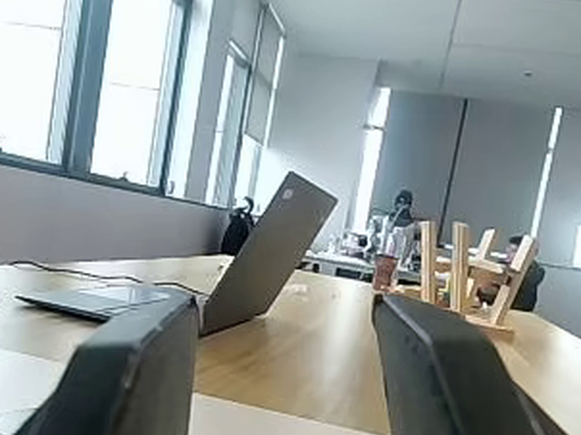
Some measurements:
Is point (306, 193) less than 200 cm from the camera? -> yes
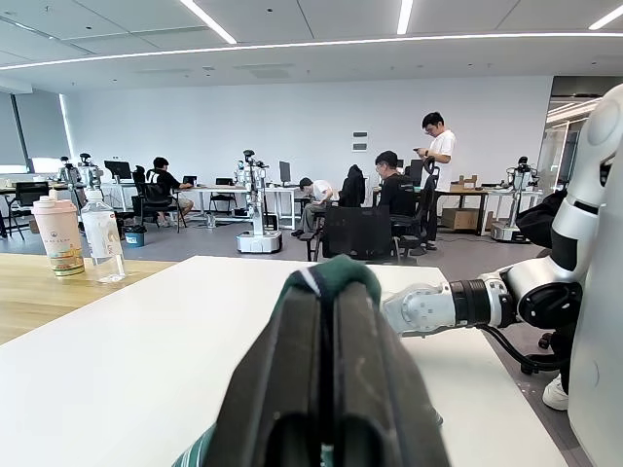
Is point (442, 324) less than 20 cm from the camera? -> no
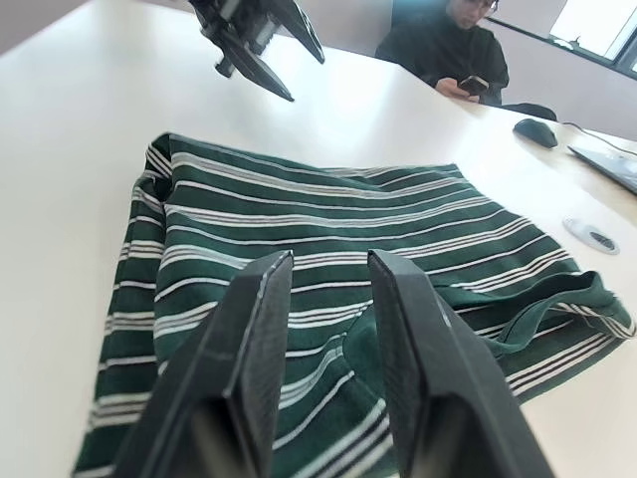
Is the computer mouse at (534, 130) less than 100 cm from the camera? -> yes
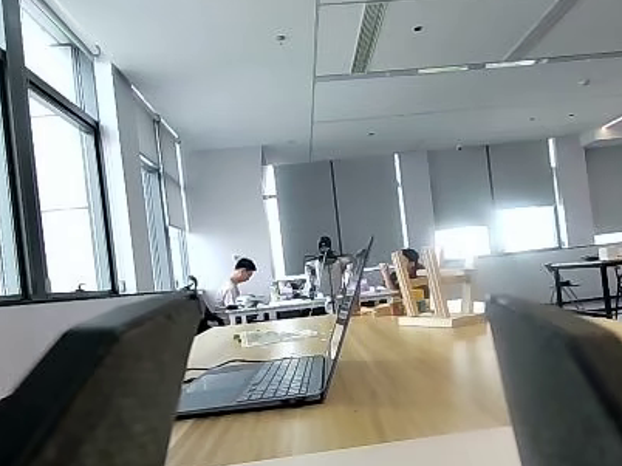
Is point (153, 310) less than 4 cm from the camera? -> no
